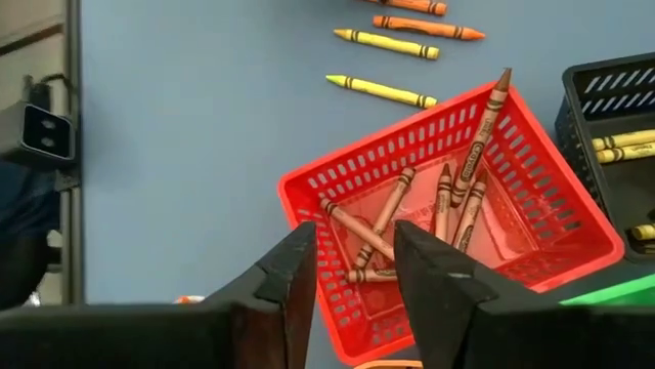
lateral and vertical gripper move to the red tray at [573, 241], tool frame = 0.127 meters to the right, 0.038 meters down.
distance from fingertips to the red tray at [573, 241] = 0.148 meters.
